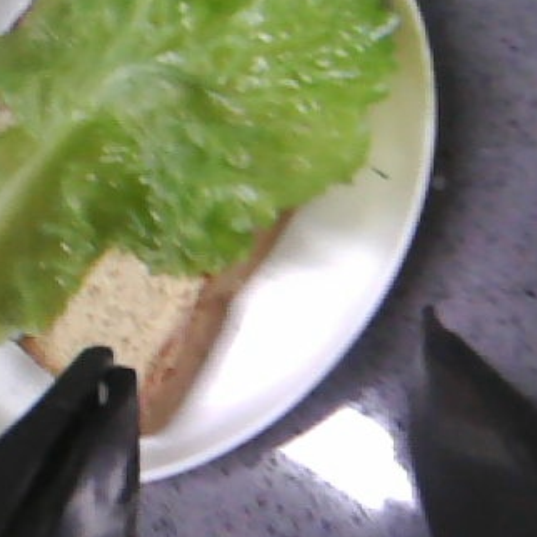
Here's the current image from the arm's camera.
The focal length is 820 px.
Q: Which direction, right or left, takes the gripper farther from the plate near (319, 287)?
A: Left
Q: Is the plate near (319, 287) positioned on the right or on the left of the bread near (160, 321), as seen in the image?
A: Right
